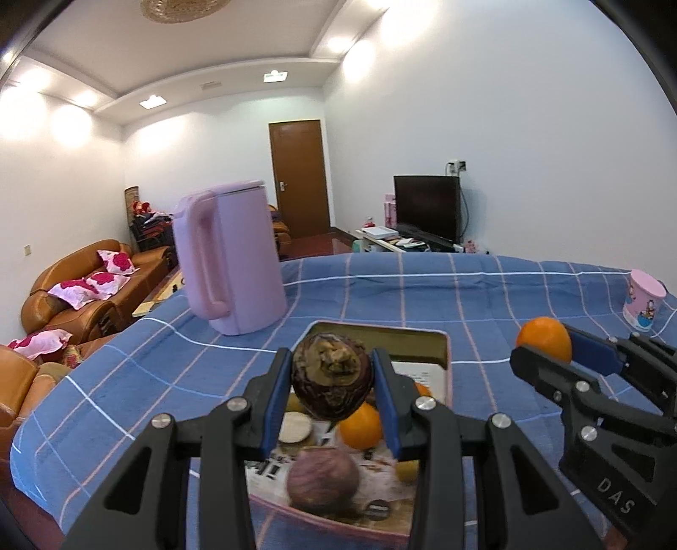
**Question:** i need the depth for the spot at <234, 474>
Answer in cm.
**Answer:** 4.8

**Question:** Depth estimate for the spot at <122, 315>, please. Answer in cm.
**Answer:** 154.8

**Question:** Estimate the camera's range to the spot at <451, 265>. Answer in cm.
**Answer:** 39.5

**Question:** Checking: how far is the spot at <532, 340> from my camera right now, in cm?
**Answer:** 10.4

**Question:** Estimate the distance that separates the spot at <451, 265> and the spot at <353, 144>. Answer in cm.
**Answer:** 316.8

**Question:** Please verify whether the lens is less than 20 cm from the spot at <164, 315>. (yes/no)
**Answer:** No

